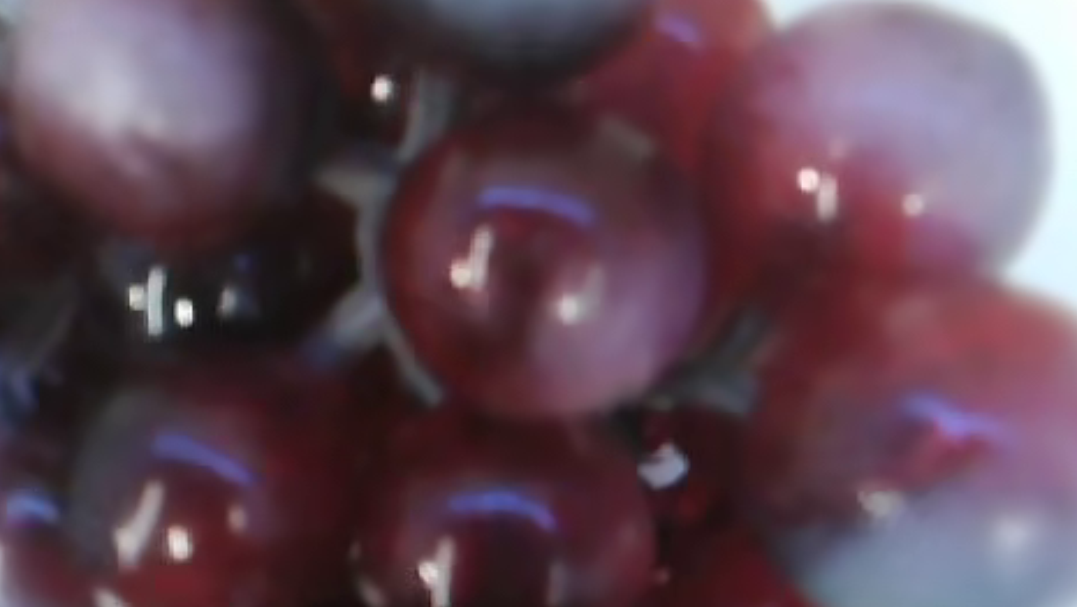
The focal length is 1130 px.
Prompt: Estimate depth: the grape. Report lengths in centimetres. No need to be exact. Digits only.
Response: 8

